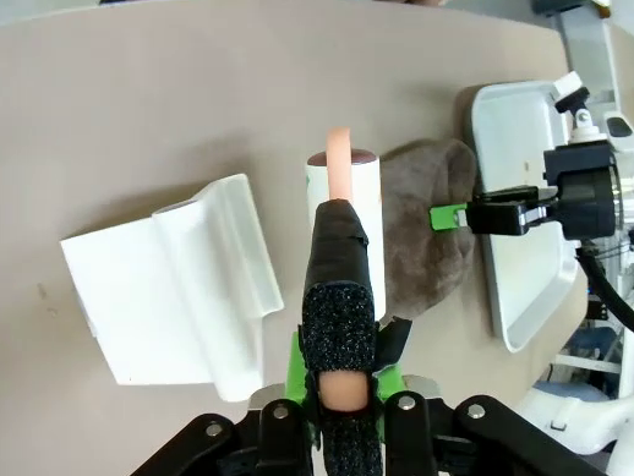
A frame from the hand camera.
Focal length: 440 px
I'd like the distance from the camera to the spot at pixel (420, 235). Measure in inches.
~16.1 inches.
How far does the spot at pixel (485, 278) sit from the spot at pixel (417, 88)? Measure in inches.
~10.4 inches.
how far apart the spot at pixel (517, 88) and the spot at pixel (425, 360)
Measure in inches.
~15.7 inches.
Not the pixel distance, the real one: how far is the spot at pixel (111, 339) from the spot at pixel (420, 235)? Measure in inches.
~11.1 inches.
So how far away from us is the spot at pixel (485, 278) in this picture? Measure in inches.
~21.7 inches.
